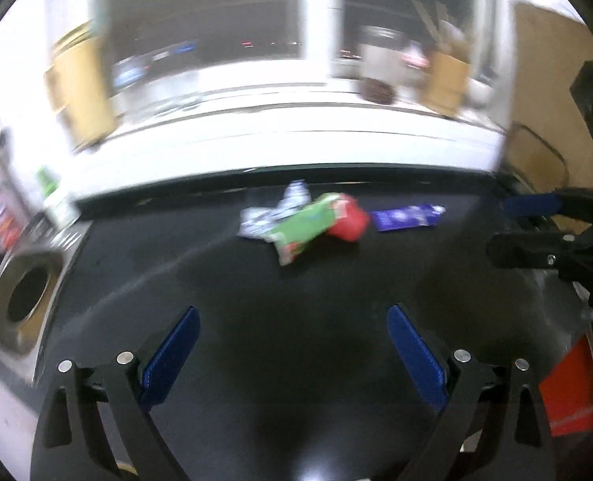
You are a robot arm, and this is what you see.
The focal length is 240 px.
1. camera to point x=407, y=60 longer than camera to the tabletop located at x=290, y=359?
Yes.
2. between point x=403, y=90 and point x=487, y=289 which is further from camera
Point x=403, y=90.
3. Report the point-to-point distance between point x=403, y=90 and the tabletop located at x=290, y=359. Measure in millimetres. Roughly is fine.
539 millimetres.
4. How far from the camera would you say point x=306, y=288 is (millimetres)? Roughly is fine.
329 millimetres.
